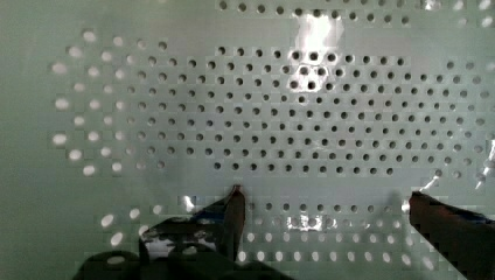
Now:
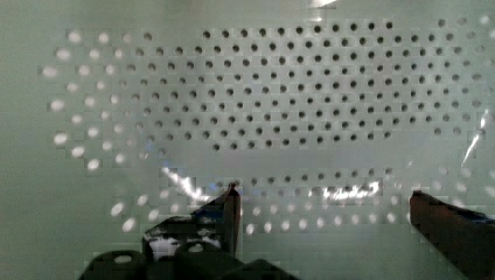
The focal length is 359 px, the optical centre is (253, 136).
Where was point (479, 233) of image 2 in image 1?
on the gripper
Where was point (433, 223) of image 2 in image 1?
on the gripper
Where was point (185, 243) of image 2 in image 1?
on the gripper
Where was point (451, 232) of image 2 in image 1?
on the gripper
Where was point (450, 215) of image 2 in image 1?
on the gripper
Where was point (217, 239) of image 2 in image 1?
on the gripper
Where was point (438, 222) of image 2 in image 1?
on the gripper
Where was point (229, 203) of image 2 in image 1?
on the gripper
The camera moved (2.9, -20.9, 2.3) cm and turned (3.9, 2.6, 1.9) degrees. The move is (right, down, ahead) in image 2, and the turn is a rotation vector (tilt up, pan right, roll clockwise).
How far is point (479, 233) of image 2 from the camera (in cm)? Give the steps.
In image 1: it moves with the camera, so can't triangulate
Depth by eye ≈ 12.2 cm
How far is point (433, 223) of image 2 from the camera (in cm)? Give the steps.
In image 1: it moves with the camera, so can't triangulate
Depth by eye ≈ 15.1 cm
